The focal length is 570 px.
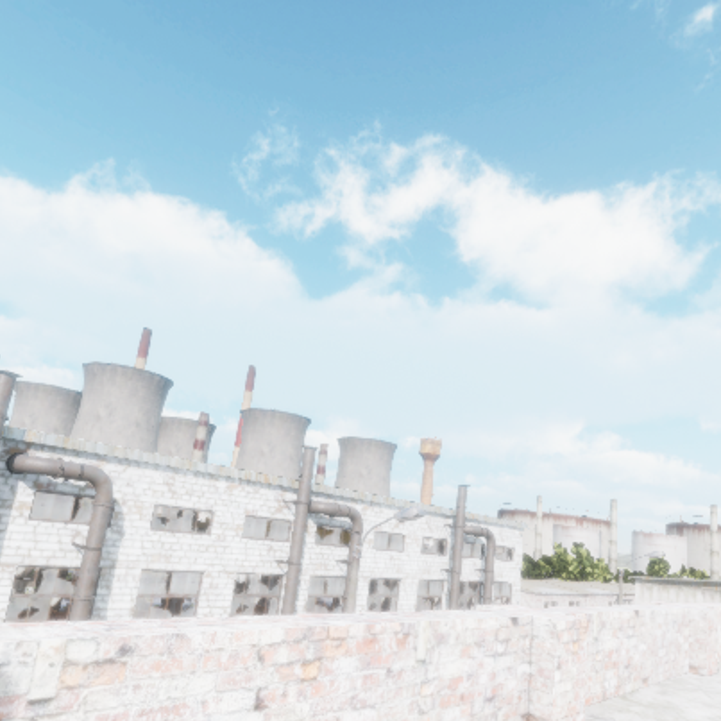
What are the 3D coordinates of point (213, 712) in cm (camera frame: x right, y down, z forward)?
(-63, 153, 234)

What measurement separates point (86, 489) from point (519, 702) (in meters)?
20.0

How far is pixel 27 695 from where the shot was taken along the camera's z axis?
1.85 m

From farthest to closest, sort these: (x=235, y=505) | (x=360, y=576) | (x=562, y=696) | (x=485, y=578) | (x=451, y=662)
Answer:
(x=485, y=578) > (x=360, y=576) > (x=235, y=505) > (x=562, y=696) > (x=451, y=662)

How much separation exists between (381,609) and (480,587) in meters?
14.5

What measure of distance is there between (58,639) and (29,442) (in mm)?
20391

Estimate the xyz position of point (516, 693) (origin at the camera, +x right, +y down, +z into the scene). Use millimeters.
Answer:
(1157, 2523, 4140)

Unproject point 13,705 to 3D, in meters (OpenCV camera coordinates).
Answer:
(-1.17, 1.18, 1.82)

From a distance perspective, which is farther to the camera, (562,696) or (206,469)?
(206,469)

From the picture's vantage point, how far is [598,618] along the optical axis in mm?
5360

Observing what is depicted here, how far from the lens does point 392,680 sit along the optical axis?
3182mm

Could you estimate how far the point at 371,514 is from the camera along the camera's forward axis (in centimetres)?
3157

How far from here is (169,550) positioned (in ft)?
74.0

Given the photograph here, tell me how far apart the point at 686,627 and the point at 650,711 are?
108 inches

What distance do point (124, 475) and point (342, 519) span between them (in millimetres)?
12326

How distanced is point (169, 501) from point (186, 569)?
2.98 metres

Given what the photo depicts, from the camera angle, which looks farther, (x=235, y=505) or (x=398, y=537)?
(x=398, y=537)

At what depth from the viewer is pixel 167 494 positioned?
22.8 metres

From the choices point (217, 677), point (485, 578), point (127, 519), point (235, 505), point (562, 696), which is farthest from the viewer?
point (485, 578)

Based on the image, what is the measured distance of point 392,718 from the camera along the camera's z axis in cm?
314

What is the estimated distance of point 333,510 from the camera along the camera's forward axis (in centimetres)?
2780

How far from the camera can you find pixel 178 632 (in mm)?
2294

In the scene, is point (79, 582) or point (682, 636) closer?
point (682, 636)
